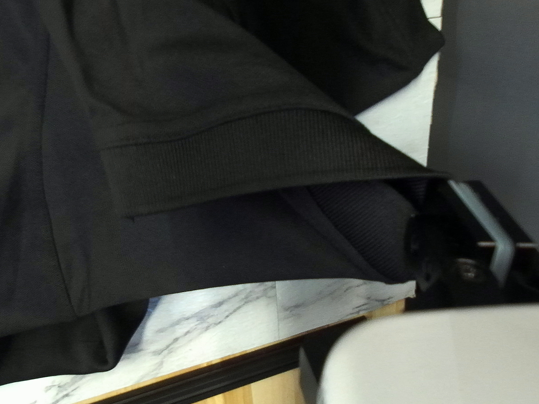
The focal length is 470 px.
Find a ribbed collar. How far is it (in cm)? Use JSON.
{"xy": [231, 152], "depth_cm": 15.1}
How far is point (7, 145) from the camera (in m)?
0.272
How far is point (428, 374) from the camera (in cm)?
7.0
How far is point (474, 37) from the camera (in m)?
0.386
